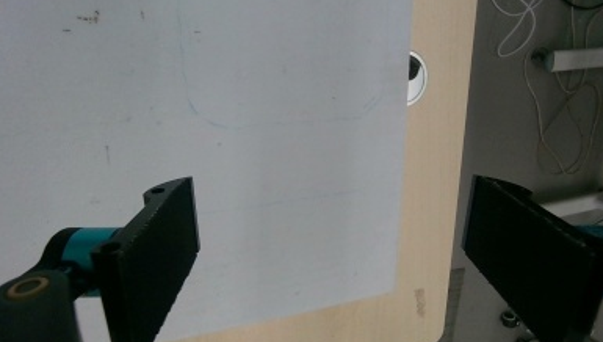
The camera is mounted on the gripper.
What distance is the spot at pixel x=54, y=309 from the camera at (cm)? No need to be exact.
Answer:
The spot at pixel x=54, y=309 lies at roughly 5 cm from the camera.
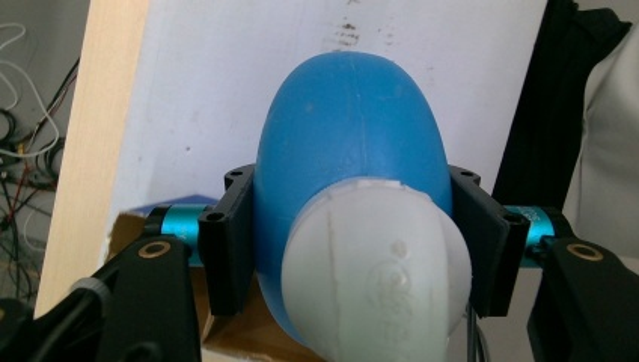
What distance is the spot at pixel x=36, y=77 from the camera at (cm)? No need to be exact.
Answer:
The spot at pixel x=36, y=77 lies at roughly 111 cm from the camera.
